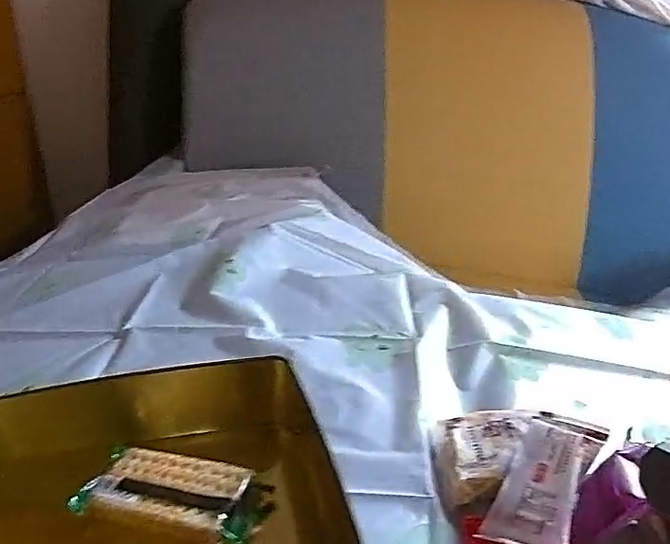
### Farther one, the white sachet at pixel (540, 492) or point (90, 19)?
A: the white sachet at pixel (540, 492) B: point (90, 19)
B

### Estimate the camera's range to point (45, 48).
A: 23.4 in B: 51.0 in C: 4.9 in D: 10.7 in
B

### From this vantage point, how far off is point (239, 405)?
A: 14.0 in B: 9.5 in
A

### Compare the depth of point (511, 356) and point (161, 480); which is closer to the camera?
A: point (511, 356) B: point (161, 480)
B

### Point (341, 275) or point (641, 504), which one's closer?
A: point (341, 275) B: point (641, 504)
B

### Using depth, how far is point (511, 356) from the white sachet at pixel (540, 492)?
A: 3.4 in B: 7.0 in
B

